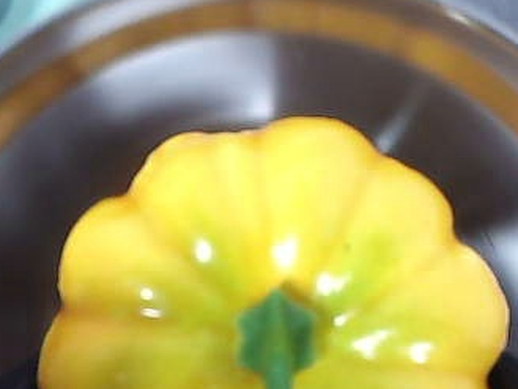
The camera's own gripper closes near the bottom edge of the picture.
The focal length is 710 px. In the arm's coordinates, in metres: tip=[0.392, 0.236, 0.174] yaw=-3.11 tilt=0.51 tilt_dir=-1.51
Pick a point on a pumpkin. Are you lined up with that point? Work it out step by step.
Pumpkin: at (270, 348)
Where the gripper would land: (271, 376)
Gap right in the picture ~ -0.001 m
Gap up in the picture ~ 0.006 m
Picture right, in the arm's axes = (cos(yaw), sin(yaw)) = (cos(-3.11), sin(-3.11)) = (-1.000, -0.032)
Picture up, in the arm's axes = (-sin(yaw), cos(yaw)) = (0.032, -1.000)
Move = gap right * picture right + gap up * picture up = -0.001 * (-1.000, -0.032) + 0.006 * (0.032, -1.000) = (0.001, -0.006) m
New position = tip + move = (0.392, 0.236) + (0.001, -0.006) = (0.393, 0.230) m
Distance to move = sqrt(0.001**2 + (-0.006)**2) = 0.006 m
Lined up (within 0.02 m)? 0.006 < 0.02, so yes
